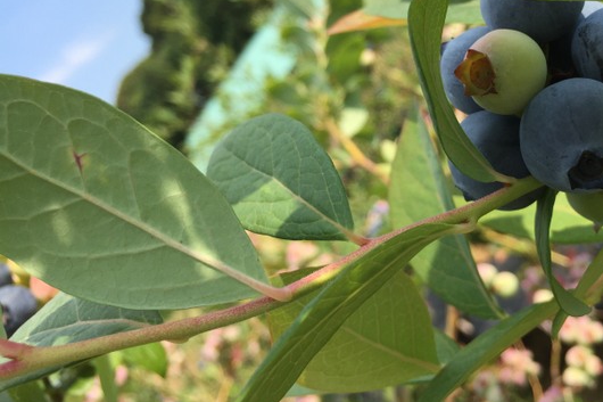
Let me know the depth of the blueberry at <579, 136>. In centimeters, please. Answer: Roughly 14.9 cm from the viewpoint.
please estimate depth for the unripe pale green blueberry at <503, 71>
In centimeters, please. Answer: The depth is 15.4 cm.
What's the z-distance of pixel <424, 16> from the camera? In centimeters, please. Answer: Roughly 15.4 cm from the viewpoint.
